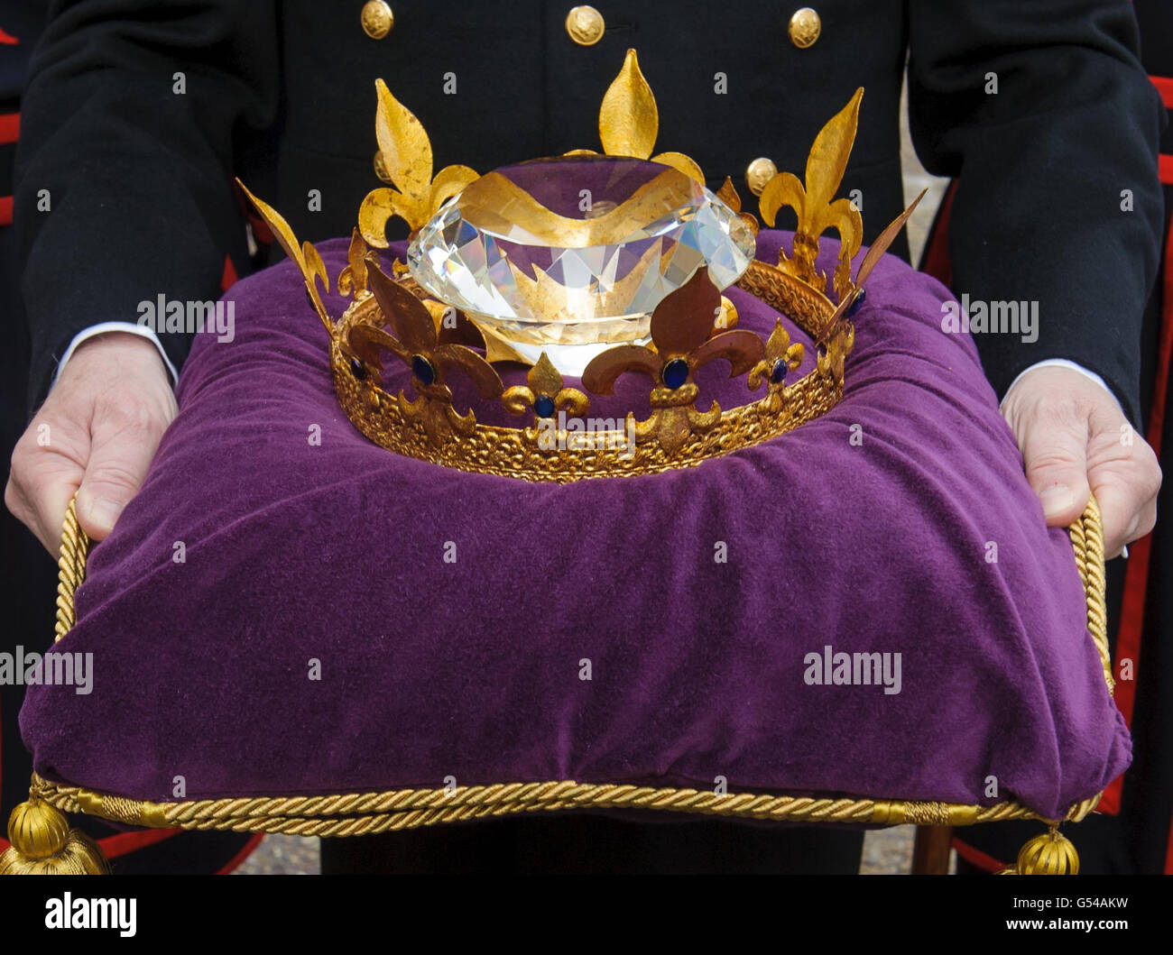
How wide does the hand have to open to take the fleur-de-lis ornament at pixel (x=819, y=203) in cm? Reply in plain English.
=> About 4.4 cm across.
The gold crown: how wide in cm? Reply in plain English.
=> 21.8 cm, roughly.
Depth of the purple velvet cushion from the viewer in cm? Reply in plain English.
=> About 69.6 cm from the camera.
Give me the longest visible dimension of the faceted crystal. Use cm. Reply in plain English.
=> around 14.5 cm
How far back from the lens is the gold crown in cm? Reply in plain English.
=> 74.1 cm, roughly.
